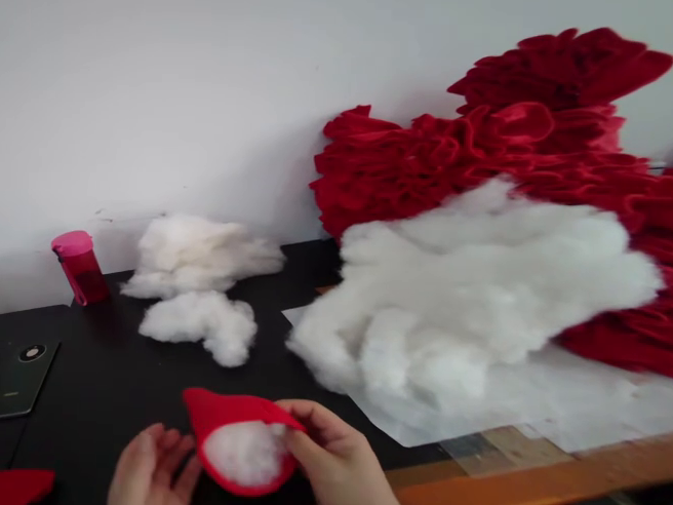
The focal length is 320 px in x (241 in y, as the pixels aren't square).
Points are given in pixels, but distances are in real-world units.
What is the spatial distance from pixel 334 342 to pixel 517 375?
19.8cm

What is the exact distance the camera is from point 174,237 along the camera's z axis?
516mm

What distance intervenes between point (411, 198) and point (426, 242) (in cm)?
10.3

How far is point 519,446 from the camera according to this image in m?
0.43

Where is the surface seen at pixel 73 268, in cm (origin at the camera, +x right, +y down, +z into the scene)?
(-47.5, 5.2, 49.5)

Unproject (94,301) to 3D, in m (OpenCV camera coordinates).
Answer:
(-0.458, 0.147, 0.546)

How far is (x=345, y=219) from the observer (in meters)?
0.70

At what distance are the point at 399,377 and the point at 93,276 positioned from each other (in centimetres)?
53.6

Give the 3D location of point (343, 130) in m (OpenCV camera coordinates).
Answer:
(0.015, -0.307, 0.669)

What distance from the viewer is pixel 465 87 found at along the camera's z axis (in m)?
0.69

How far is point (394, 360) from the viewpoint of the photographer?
17.78 inches

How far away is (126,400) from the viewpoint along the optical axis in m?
0.53

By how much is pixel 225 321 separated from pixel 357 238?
0.26 m

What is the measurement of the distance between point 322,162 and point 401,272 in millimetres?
380

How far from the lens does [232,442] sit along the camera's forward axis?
258 mm

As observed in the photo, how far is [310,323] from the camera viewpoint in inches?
18.88

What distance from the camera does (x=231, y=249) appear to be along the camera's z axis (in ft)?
2.02

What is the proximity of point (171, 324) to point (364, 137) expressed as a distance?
0.53 m
